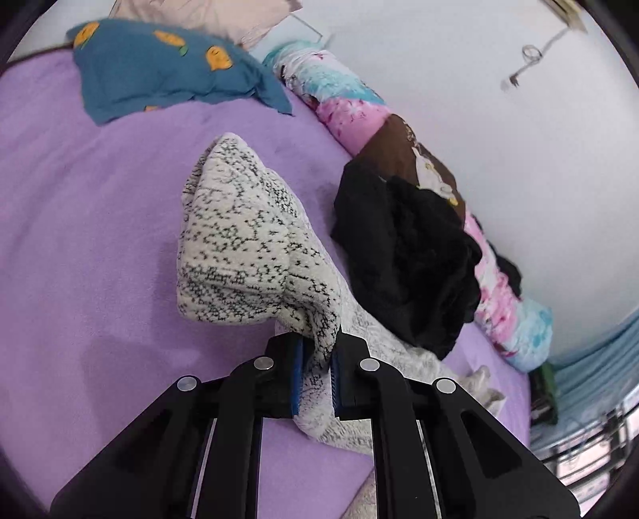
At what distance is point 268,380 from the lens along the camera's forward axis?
0.071m

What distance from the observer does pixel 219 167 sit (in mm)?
82

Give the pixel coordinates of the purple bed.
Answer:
(80, 224)

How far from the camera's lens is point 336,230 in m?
0.471

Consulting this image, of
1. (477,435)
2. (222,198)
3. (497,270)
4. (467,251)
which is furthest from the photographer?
(497,270)

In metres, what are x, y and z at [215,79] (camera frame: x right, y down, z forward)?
(-0.249, -0.447, 0.456)

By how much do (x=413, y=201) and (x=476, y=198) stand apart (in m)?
0.766

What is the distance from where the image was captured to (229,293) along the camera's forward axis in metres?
0.083

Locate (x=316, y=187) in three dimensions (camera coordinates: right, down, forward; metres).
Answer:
(0.001, -0.161, 0.539)

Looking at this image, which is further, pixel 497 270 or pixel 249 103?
pixel 497 270

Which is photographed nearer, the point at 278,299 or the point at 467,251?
the point at 278,299

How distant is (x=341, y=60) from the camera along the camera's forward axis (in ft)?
3.354

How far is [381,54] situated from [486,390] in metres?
1.483

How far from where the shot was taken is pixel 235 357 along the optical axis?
8.95 inches

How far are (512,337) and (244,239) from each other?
3.735ft

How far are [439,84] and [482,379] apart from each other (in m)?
1.238

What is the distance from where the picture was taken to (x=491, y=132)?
84.3 cm

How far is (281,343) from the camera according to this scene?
3.52 inches
